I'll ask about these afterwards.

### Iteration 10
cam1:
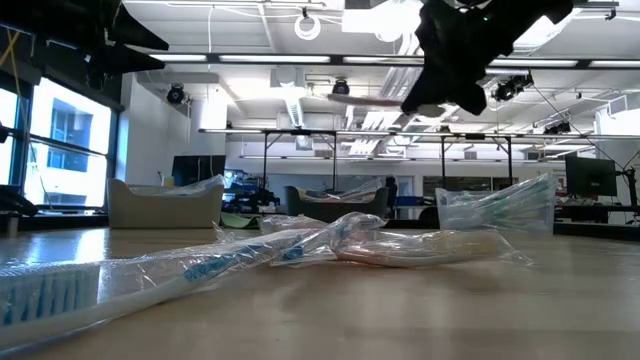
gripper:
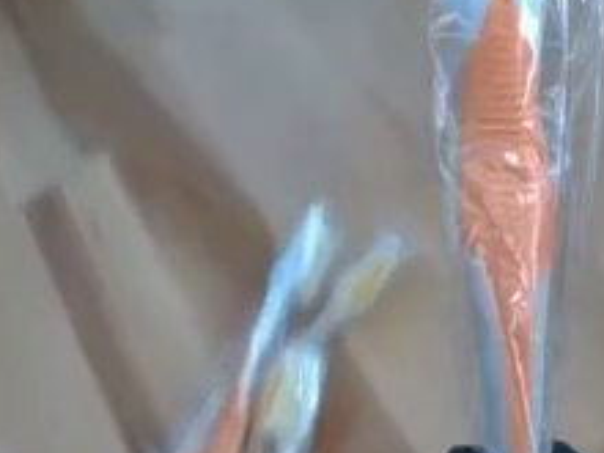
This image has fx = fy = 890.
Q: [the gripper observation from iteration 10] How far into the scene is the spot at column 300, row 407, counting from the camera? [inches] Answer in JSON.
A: {"value_in": 11.7}

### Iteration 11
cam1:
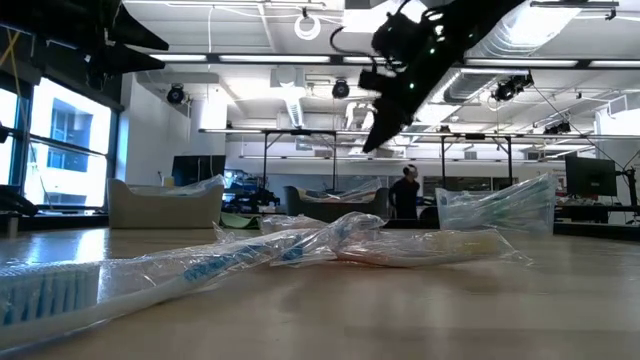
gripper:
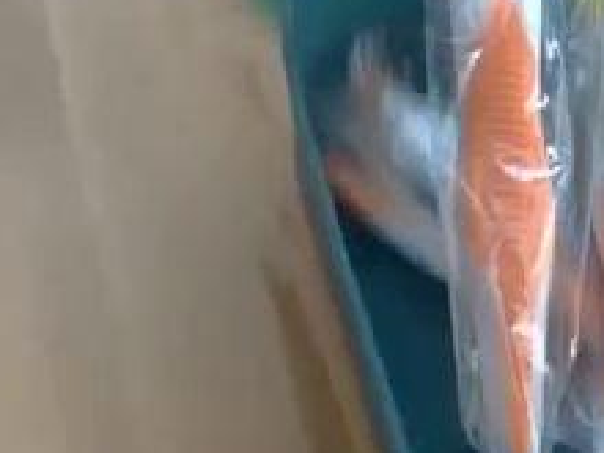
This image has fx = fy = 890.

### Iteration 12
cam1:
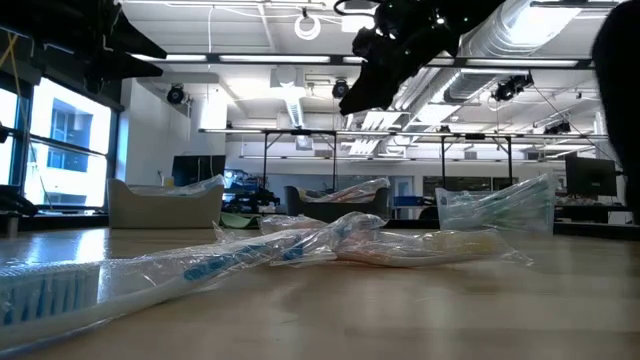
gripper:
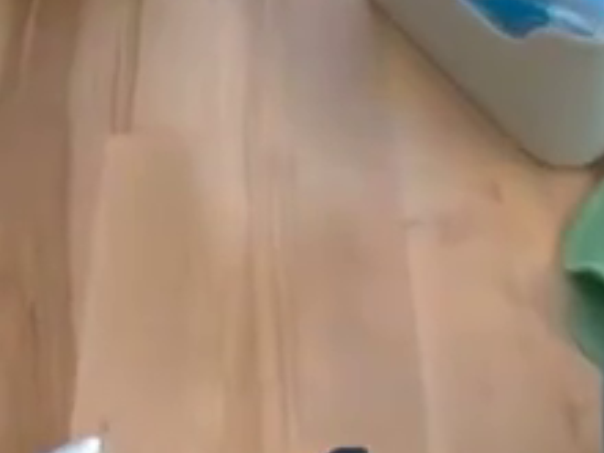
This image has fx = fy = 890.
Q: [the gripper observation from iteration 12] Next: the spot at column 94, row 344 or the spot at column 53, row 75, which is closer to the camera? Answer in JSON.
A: {"value": "spot at column 94, row 344"}
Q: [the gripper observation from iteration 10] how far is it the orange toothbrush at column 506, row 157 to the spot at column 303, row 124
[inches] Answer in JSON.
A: {"value_in": 10.3}
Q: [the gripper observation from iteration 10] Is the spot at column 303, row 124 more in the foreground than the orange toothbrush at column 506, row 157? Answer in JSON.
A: {"value": false}
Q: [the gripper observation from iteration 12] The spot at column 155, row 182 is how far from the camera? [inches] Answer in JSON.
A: {"value_in": 16.3}
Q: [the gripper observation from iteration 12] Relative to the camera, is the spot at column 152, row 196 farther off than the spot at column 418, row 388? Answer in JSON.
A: {"value": true}
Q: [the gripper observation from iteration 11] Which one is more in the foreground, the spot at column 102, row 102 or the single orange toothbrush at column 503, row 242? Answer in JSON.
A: {"value": "single orange toothbrush at column 503, row 242"}
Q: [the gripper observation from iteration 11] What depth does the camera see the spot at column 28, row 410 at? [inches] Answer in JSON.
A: {"value_in": 9.3}
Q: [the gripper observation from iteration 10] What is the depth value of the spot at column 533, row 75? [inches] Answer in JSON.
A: {"value_in": 5.2}
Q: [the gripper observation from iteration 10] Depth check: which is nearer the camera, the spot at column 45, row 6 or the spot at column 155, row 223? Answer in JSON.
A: {"value": "spot at column 155, row 223"}
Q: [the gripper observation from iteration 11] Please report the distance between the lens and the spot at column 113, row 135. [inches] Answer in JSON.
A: {"value_in": 10.8}
